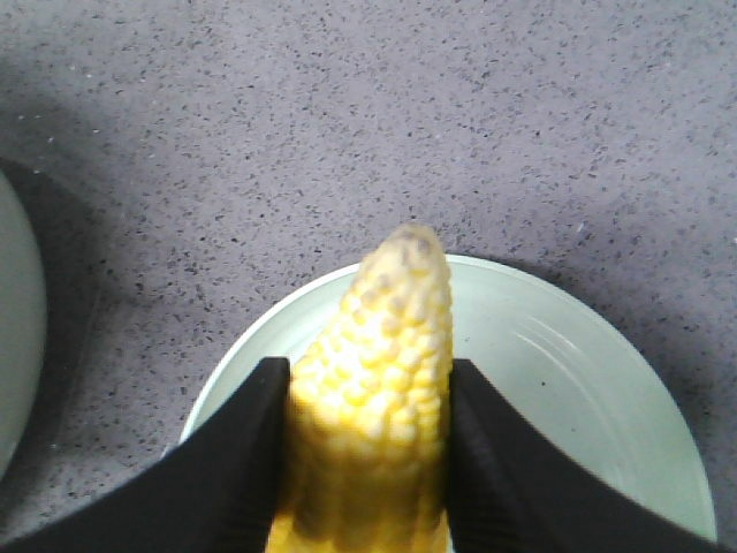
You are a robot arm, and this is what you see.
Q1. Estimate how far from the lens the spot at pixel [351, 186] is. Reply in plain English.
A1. The camera is separated from the spot at pixel [351, 186] by 0.275 metres.

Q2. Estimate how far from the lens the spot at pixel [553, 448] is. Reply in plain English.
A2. The camera is separated from the spot at pixel [553, 448] by 0.085 metres.

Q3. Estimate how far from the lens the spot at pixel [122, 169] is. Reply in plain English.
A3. The camera is separated from the spot at pixel [122, 169] by 0.291 metres.

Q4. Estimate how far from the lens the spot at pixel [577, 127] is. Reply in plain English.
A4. The camera is separated from the spot at pixel [577, 127] by 0.271 metres.

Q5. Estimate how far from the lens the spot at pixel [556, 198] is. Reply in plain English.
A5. The camera is separated from the spot at pixel [556, 198] by 0.262 metres.

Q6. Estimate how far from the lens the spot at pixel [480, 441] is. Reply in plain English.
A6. The camera is separated from the spot at pixel [480, 441] by 0.089 metres.

